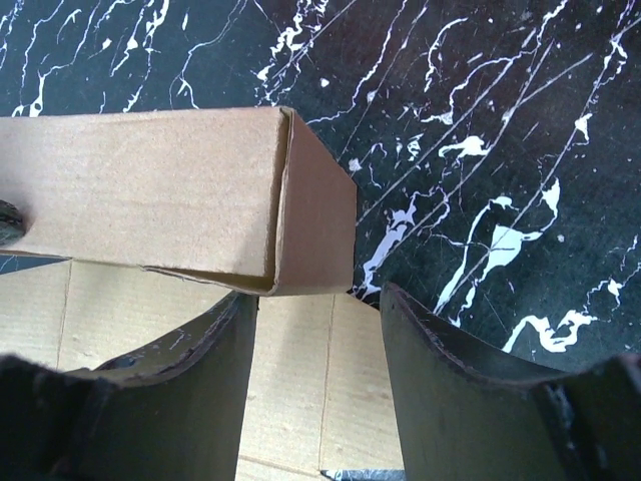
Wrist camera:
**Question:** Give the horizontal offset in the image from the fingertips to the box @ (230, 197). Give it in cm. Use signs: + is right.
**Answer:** -2.5

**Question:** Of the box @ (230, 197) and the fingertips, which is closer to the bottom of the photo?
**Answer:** the fingertips

